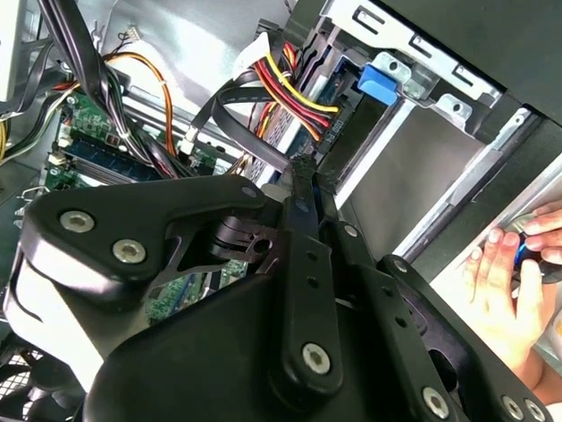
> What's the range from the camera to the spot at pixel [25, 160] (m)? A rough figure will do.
0.32 m.
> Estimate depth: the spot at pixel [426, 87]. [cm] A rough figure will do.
16 cm.
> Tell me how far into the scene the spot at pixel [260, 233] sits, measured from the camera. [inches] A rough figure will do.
4 in.
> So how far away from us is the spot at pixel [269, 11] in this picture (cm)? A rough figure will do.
27 cm.
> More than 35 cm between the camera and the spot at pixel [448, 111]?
No.
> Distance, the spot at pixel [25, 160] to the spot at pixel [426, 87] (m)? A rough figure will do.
0.34 m.
